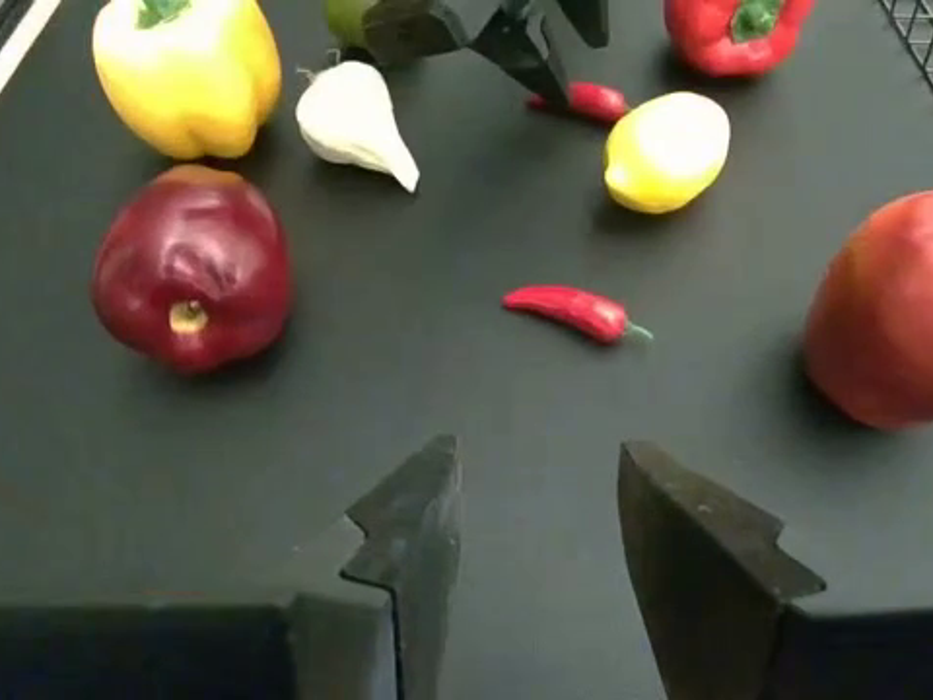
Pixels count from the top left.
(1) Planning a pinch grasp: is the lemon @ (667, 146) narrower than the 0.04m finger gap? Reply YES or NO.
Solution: NO.
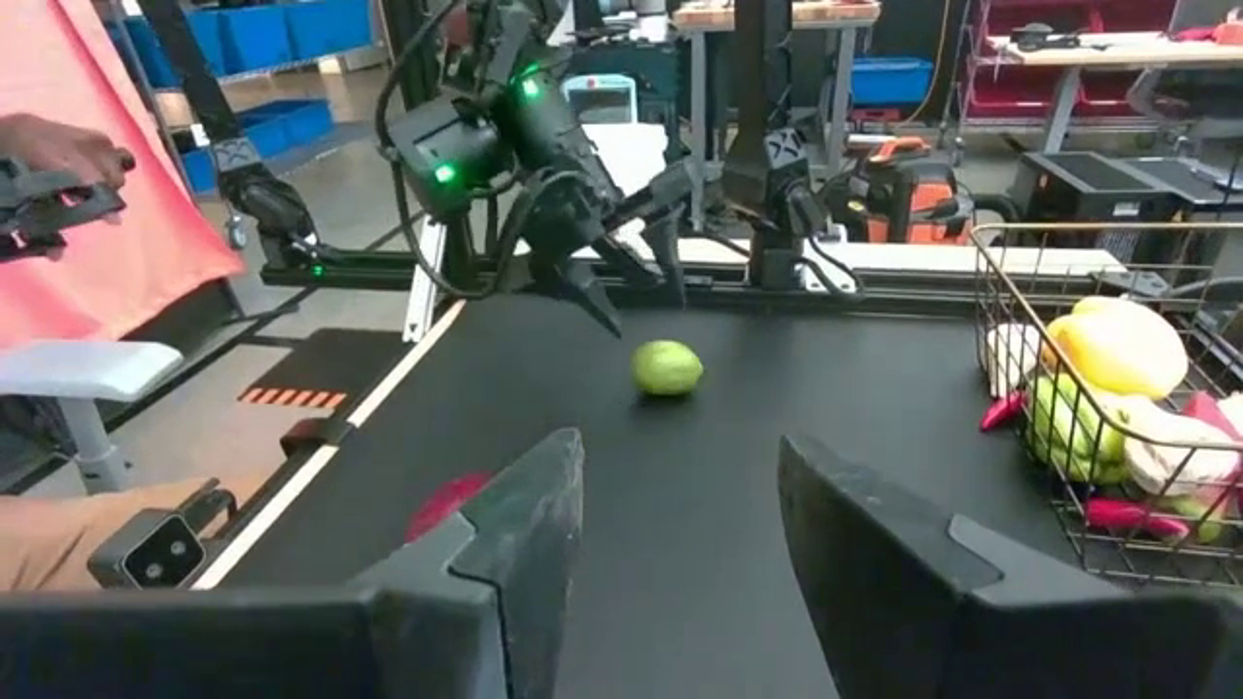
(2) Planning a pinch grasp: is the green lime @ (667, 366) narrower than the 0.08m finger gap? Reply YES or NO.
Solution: YES.
